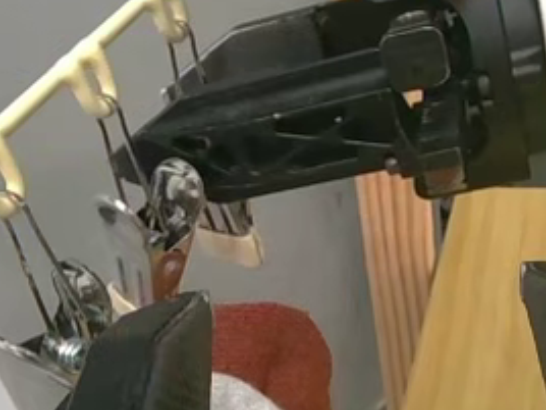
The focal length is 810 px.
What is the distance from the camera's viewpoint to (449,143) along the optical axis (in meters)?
0.16

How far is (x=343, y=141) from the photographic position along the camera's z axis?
6.41 inches

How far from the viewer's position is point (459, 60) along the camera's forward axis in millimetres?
159

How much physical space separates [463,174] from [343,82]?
0.03 metres

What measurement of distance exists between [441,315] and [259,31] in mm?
329

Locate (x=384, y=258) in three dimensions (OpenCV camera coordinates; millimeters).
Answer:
(85, 39, 591)

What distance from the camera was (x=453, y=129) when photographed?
0.16 metres

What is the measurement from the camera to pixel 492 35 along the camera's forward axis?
157 mm

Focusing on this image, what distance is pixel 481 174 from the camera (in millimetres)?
171

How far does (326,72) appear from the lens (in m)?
0.16

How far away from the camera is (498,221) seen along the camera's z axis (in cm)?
55.8

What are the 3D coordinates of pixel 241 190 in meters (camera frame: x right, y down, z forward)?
(-0.006, -0.003, 0.173)

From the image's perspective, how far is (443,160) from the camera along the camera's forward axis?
161 mm

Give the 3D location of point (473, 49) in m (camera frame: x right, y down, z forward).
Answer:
(0.040, -0.031, 0.158)
